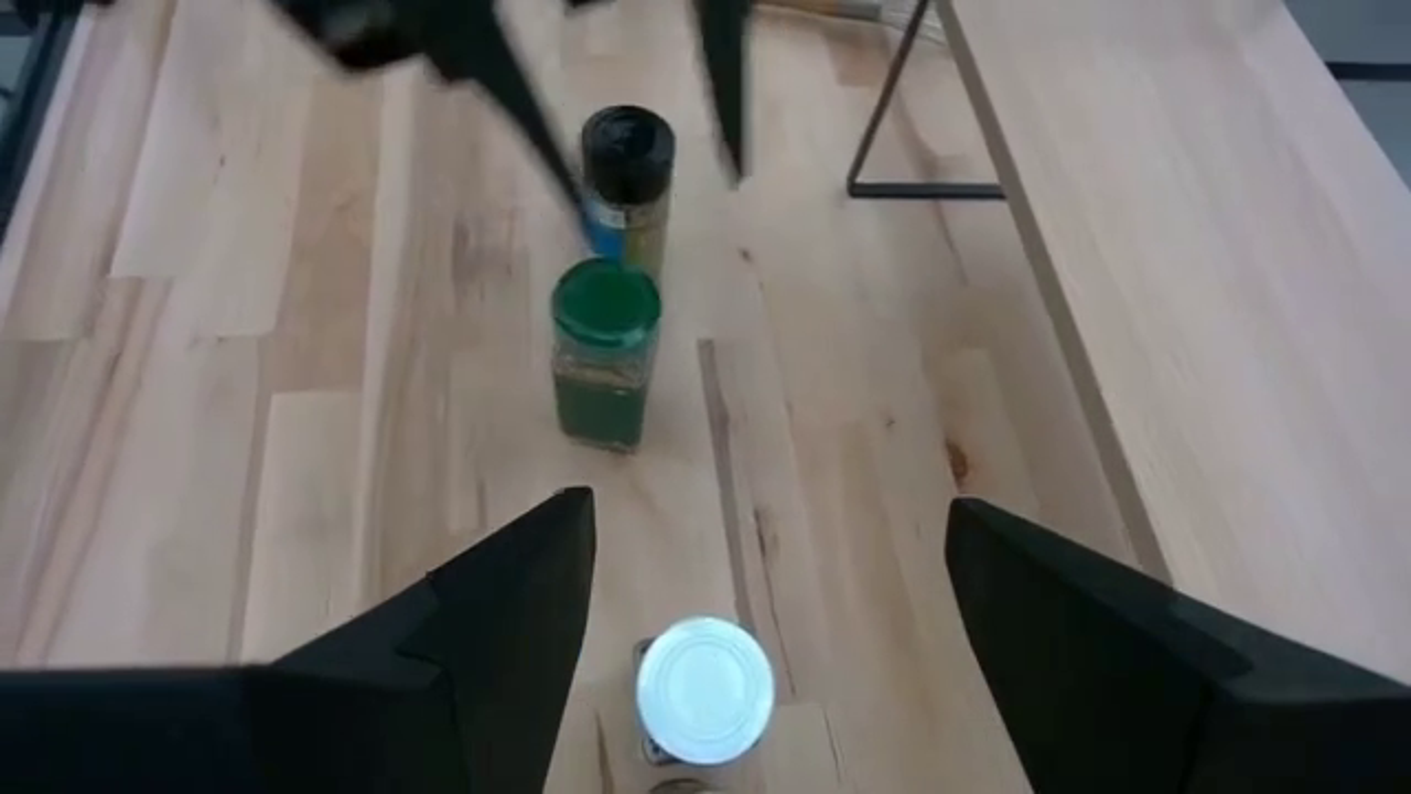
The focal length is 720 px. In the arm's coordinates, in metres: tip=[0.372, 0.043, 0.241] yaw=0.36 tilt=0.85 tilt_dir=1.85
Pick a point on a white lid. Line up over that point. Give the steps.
White lid: pixel (702, 676)
Spot straight below the gripper: (697, 659)
Gap right in the image ≈ 0.002 m
Gap up in the image ≈ -0.005 m
Image right, in the arm's axes = (cos(yaw), sin(yaw)) = (cos(0.36), sin(0.36)) = (0.936, 0.352)
Image up, in the arm's axes = (-sin(yaw), cos(yaw)) = (-0.352, 0.936)
Move = gap right × image right + gap up × image up = 0.002 × (0.936, 0.352) + (-0.005) × (-0.352, 0.936) = (0.004, -0.004) m
Target = tip + move = (0.372, 0.043) + (0.004, -0.004) = (0.376, 0.039) m
Distance to move = √(0.004² + (-0.004)²) = 0.006 m
Lined up before the move (within 0.02 m)? 0.006 < 0.02, so yes
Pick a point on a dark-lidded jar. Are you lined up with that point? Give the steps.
Dark-lidded jar: pixel (605, 294)
Spot straight below the gripper: (697, 659)
Gap right in the image ≈ -0.040 m
Gap up in the image ≈ 0.139 m
Image right, in the arm's axes = (cos(yaw), sin(yaw)) = (cos(0.36), sin(0.36)) = (0.936, 0.352)
Image up, in the arm's axes = (-sin(yaw), cos(yaw)) = (-0.352, 0.936)
Move = gap right × image right + gap up × image up = -0.040 × (0.936, 0.352) + 0.139 × (-0.352, 0.936) = (-0.086, 0.116) m
Target = tip + move = (0.372, 0.043) + (-0.086, 0.116) = (0.286, 0.159) m
Distance to move = √((-0.086)² + 0.116²) = 0.144 m
Lined up (within 0.02 m)? 0.144 ≥ 0.02, so no
